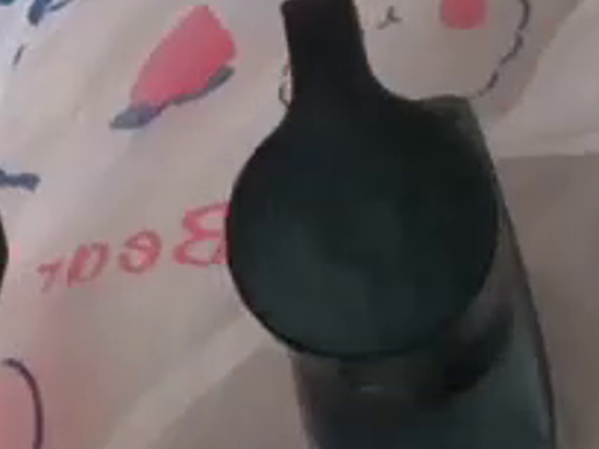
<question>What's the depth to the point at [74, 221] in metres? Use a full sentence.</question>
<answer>The distance between the camera and the point at [74, 221] comes out to 0.207 metres.</answer>
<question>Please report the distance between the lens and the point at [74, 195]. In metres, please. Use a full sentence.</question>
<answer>The distance between the lens and the point at [74, 195] is 0.204 metres.</answer>
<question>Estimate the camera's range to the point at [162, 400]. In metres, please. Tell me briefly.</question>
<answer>The point at [162, 400] sits 0.239 metres from the camera.</answer>
